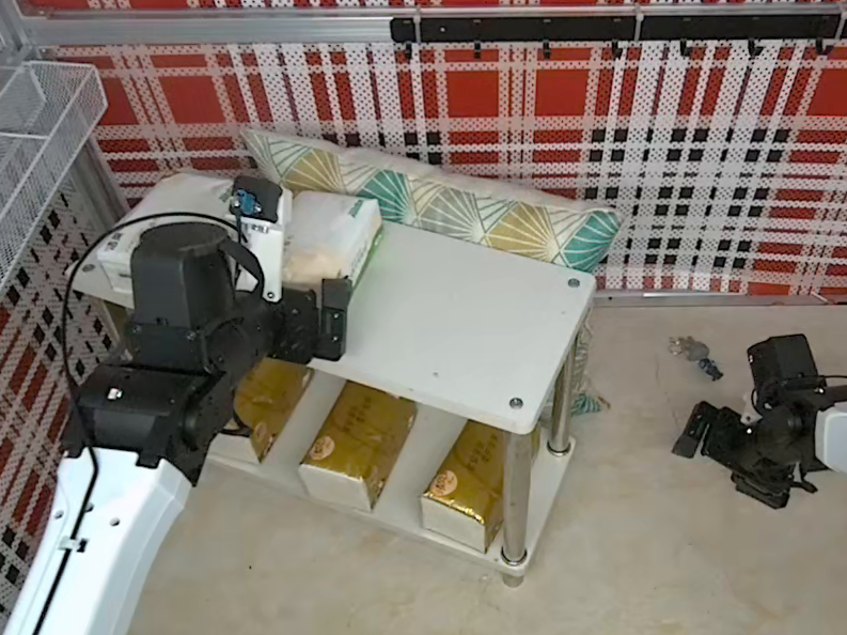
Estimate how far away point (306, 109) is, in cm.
102.9
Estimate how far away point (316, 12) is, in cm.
91.7
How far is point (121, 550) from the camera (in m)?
0.441
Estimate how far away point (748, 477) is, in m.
0.876
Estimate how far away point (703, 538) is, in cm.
98.7
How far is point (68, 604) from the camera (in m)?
0.422
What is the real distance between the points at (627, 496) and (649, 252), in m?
0.433
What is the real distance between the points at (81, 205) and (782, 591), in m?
1.047
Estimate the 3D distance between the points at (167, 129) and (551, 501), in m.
0.706
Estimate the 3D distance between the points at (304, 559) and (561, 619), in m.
0.319
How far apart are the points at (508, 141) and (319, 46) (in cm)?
27.4
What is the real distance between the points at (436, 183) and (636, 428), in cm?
46.6
